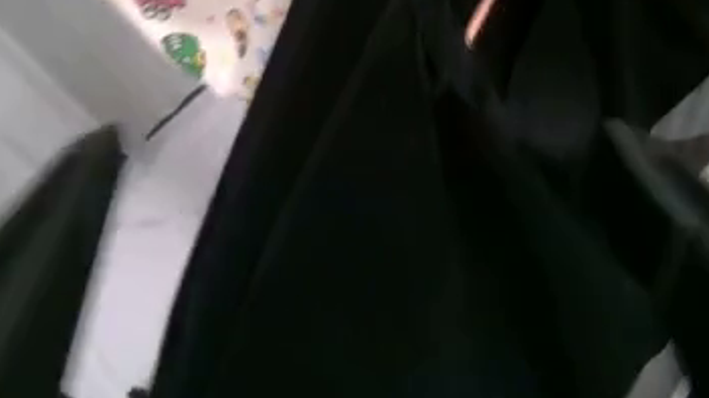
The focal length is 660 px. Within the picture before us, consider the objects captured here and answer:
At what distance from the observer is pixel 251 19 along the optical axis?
60.8 centimetres

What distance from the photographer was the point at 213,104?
59.80 inches

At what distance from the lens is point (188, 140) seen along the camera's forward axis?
1485 mm

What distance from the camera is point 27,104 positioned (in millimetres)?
1269

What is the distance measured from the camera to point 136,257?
1.350m

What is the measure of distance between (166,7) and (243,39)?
8.4 centimetres

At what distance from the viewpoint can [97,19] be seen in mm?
1293

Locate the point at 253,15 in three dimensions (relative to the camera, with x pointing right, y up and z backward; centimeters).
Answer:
(-9.6, 17.3, -60.3)

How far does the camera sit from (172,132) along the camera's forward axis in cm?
150.8

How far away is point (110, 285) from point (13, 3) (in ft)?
1.918

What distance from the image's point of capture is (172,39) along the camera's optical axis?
2.086ft

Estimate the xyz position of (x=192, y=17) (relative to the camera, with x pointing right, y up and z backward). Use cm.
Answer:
(-16.0, 17.9, -62.6)

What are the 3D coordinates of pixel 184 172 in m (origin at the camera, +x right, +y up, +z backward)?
(-0.381, 0.059, -1.440)

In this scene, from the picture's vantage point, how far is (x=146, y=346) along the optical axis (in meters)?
1.233
